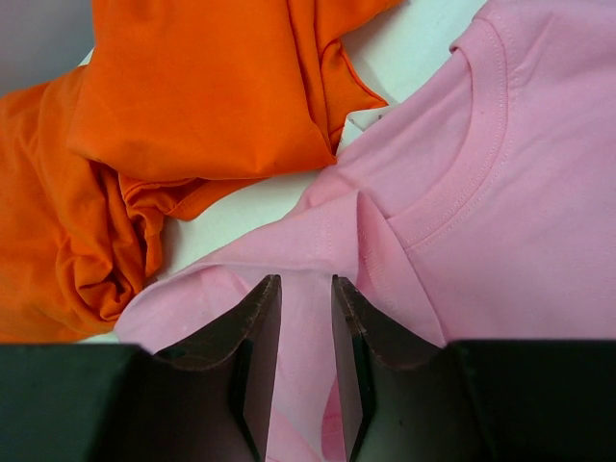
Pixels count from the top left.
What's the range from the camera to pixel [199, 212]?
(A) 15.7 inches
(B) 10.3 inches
B
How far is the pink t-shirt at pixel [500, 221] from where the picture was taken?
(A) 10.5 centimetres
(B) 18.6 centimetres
B
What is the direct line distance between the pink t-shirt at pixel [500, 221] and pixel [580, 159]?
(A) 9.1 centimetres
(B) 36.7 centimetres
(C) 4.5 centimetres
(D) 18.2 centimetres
C
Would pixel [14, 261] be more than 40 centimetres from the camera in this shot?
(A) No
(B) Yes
A
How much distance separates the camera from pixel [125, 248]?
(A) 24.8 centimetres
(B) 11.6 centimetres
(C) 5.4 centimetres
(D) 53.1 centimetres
A
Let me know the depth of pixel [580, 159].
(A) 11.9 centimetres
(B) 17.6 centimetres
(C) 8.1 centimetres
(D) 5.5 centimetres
B
